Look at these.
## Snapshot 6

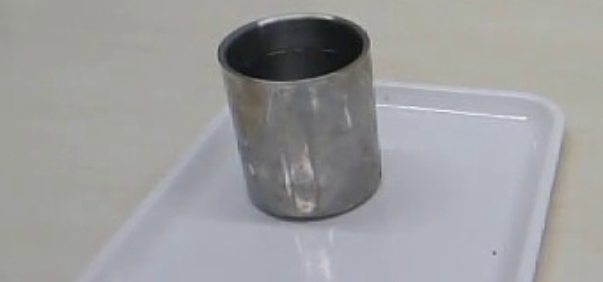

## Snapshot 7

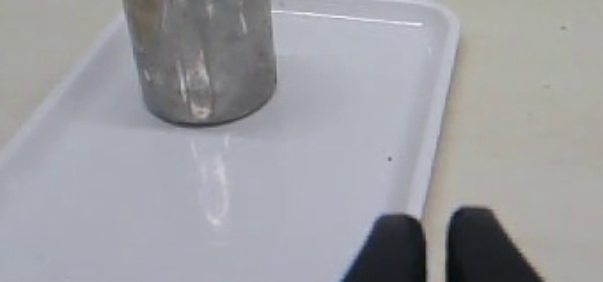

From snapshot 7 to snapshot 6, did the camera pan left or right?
left

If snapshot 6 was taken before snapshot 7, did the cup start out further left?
no

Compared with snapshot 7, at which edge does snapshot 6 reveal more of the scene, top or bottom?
top

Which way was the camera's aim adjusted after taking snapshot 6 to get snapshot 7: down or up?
down

